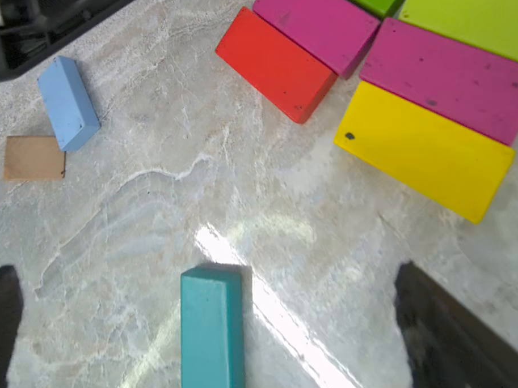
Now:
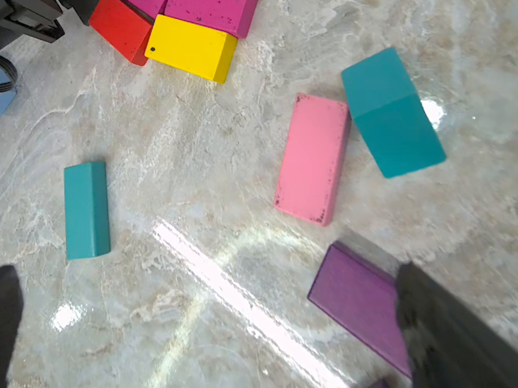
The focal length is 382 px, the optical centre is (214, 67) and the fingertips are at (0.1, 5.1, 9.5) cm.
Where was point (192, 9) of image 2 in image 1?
[416, 83]
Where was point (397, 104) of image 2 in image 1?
out of view
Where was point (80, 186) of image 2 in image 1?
[210, 313]
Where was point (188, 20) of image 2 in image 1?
[413, 100]
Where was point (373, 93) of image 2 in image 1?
out of view
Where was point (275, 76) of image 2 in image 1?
out of view
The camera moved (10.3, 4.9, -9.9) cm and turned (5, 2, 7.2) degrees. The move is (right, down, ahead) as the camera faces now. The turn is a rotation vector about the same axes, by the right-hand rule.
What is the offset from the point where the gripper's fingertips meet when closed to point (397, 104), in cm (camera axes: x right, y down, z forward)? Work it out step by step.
In image 1: out of view, so can't triangulate
Estimated depth ≈ 17.4 cm
Right of the camera = (x - centre x) × depth / focal length = (397 - 214) × 17.4 / 382 = 8.3 cm
Down from the camera = (y - centre y) × depth / focal length = (104 - 67) × 17.4 / 382 = 1.7 cm
From the fingertips = (right, down, depth) - fingertips = (8.3, 1.7, 17.4) - (0.1, 5.1, 9.5) = (8.2, -3.4, 7.9) cm
Is that point where the fingertips would close? no
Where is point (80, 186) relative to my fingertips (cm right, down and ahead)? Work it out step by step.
In image 1: (210, 313)
Lens distortion: small
Without the rotation = (210, 313) rotated by (-5, -2, -7.2) degrees = (231, 362)
Parallax in y = 362 - 186 = 176 px
Pixels from centre = 362 - 67 = 295 px
Depth = (focal length × move down - pixels from centre × move ahead) / parallax = (382 × 4.9 - 295 × (-9.9)) / 176 = (1871.8 - (-2920.5)) / 176 = 4792.3 / 176 = 27.2 cm
Right of the camera ≈ -9.5 cm
Down from the camera ≈ 7.9 cm
From the fingertips = (right, down, depth) - fingertips = (-9.5, 7.9, 27.2) - (0.1, 5.1, 9.5) = (-9.6, 2.8, 17.7) cm
Is that point where the fingertips would close? no
